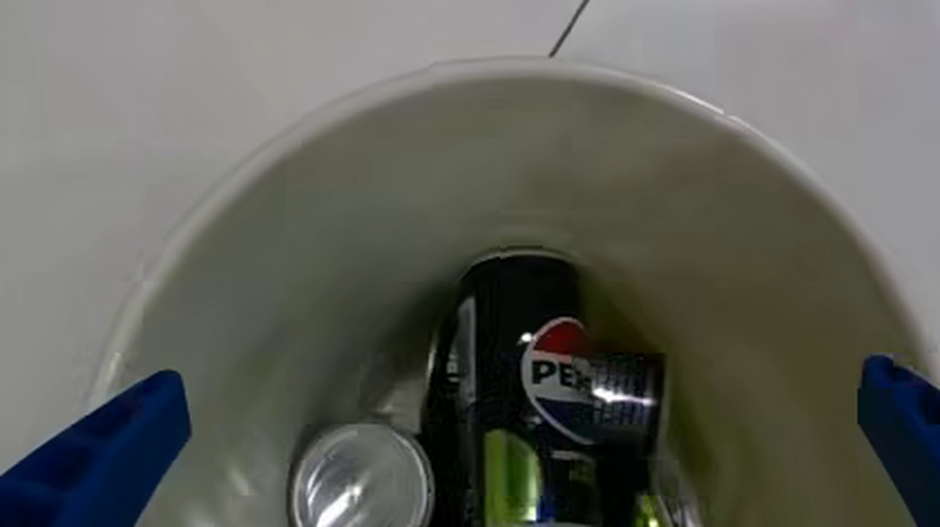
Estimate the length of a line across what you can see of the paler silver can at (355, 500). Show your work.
Actual size ~ 4.9 cm
Opposite edges: (289, 500), (434, 500)
Size in the image = 434 - 289 = 145 px
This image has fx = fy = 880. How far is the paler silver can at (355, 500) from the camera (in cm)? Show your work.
Distance from the camera = focal length * actual size / size in the image = 880 * 4.9 / 145 = 29.7 cm
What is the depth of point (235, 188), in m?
0.225
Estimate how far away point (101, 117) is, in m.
0.481
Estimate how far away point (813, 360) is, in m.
0.250
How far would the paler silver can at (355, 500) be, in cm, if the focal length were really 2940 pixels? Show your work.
Distance from the camera = focal length * actual size / size in the image = 2940 * 4.9 / 145 = 99.4 cm
